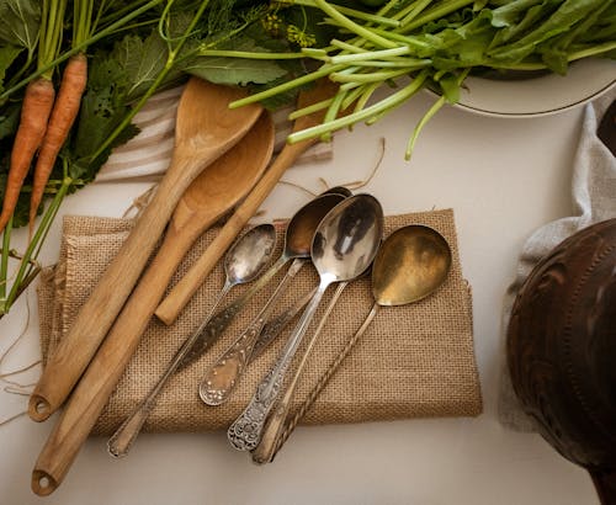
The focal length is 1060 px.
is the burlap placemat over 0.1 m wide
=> Yes.
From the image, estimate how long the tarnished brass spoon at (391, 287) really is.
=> 0.23 m.
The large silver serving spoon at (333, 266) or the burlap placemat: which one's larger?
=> The burlap placemat.
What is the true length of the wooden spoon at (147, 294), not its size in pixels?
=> 0.34 m.
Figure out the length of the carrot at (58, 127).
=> 0.14 m.
